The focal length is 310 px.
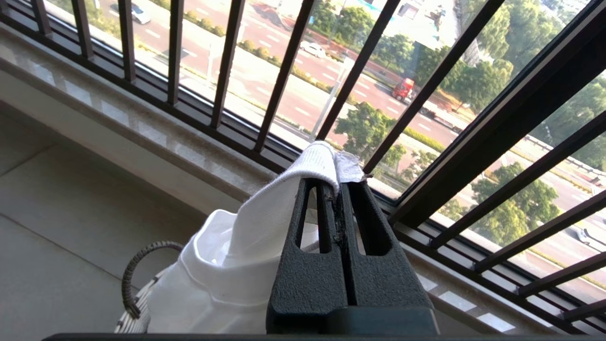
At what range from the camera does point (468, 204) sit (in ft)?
2.341

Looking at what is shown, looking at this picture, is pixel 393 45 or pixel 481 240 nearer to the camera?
pixel 393 45

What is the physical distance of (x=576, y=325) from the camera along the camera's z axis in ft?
2.504

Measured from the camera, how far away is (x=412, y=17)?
501mm

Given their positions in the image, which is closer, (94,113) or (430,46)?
(430,46)

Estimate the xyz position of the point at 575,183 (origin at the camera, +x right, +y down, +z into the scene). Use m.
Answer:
(0.517, 0.026, 0.580)

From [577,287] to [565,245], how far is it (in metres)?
0.170

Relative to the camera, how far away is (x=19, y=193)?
86.1 centimetres

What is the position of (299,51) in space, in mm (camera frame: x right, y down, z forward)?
(-11, -237, 611)

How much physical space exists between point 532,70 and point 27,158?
1296 mm

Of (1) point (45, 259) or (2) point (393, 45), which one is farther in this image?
(1) point (45, 259)

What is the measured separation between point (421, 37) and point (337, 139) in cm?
28.4

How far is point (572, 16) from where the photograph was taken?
432mm

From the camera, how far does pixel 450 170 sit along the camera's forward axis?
0.628 meters

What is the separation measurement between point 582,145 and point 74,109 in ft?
3.727

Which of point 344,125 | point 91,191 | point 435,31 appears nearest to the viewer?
point 435,31

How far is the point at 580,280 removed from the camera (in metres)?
0.728

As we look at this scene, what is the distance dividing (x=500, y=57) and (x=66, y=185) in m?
1.144

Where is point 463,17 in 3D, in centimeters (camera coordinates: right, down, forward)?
(24.6, -23.8, 47.5)

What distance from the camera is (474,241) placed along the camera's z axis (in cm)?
77.9

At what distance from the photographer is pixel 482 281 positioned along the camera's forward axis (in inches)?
30.55

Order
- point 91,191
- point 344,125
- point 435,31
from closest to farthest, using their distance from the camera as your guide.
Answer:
point 435,31 < point 344,125 < point 91,191

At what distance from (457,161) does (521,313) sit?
52.4 cm
